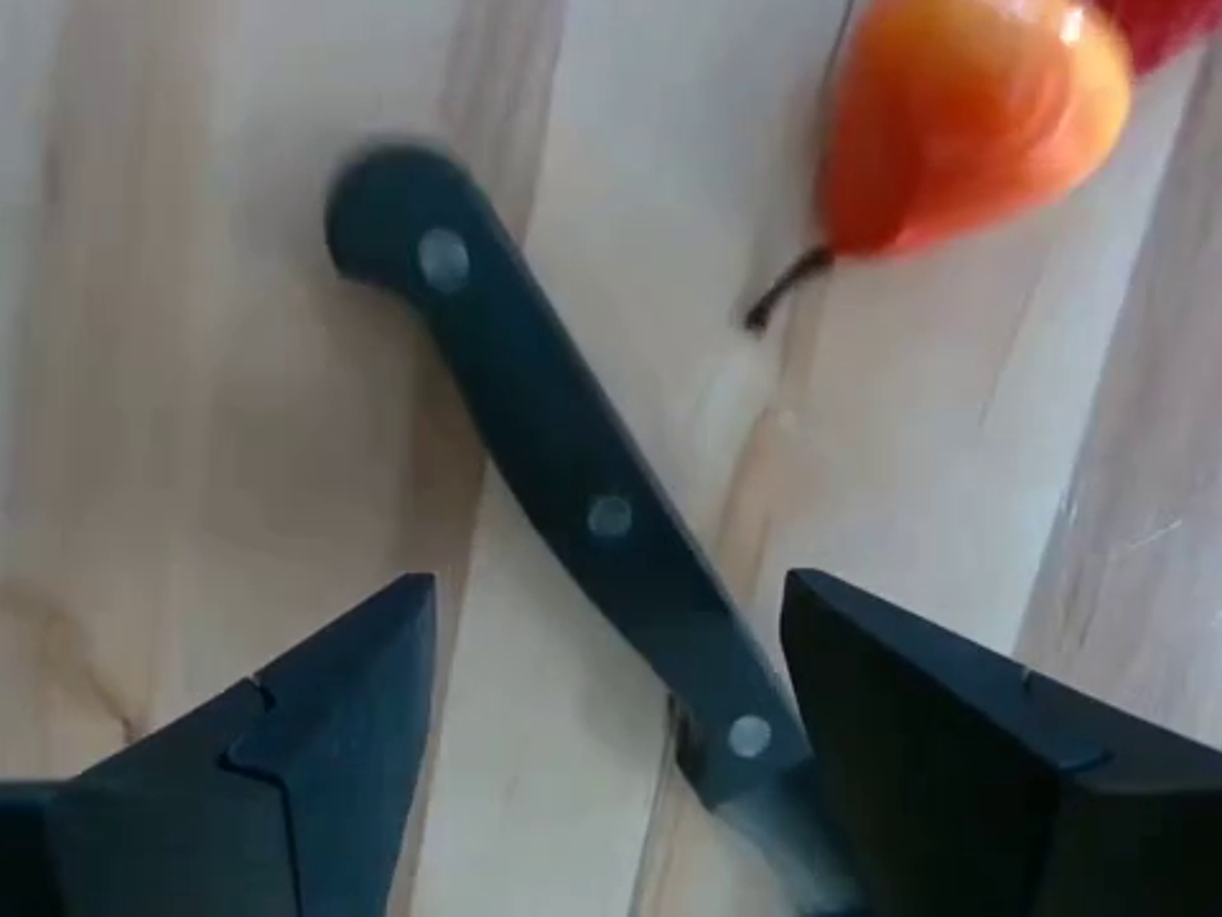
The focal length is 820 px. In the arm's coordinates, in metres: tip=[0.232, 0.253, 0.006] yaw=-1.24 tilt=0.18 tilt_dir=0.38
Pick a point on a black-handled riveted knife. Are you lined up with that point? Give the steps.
Black-handled riveted knife: at (568, 520)
Where the gripper would land: (625, 595)
Gap right in the image: about -0.008 m
Gap up in the image: about 0.010 m
Image right, in the arm's axes = (cos(yaw), sin(yaw)) = (cos(-1.24), sin(-1.24)) = (0.325, -0.946)
Image up, in the arm's axes = (-sin(yaw), cos(yaw)) = (0.946, 0.325)
Move = gap right * image right + gap up * image up = -0.008 * (0.325, -0.946) + 0.010 * (0.946, 0.325) = (0.007, 0.011) m
Goal = tip + move = (0.232, 0.253) + (0.007, 0.011) = (0.239, 0.264) m
Distance to move = sqrt(0.007^2 + 0.011^2) = 0.013 m
Lined up (within 0.02 m)? 0.013 < 0.02, so yes
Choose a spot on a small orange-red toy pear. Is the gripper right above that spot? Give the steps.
Small orange-red toy pear: at (966, 115)
Where the gripper would land: (625, 595)
Gap right in the image: about 0.034 m
Gap up in the image: about 0.058 m
Image right, in the arm's axes = (cos(yaw), sin(yaw)) = (cos(-1.24), sin(-1.24)) = (0.325, -0.946)
Image up, in the arm's axes = (-sin(yaw), cos(yaw)) = (0.946, 0.325)
Move = gap right * image right + gap up * image up = 0.034 * (0.325, -0.946) + 0.058 * (0.946, 0.325) = (0.066, -0.013) m
Goal = tip + move = (0.232, 0.253) + (0.066, -0.013) = (0.298, 0.240) m
Distance to move = sqrt(0.066^2 + (-0.013)^2) = 0.067 m
Lined up (within 0.02 m)? 0.067 >= 0.02, so no
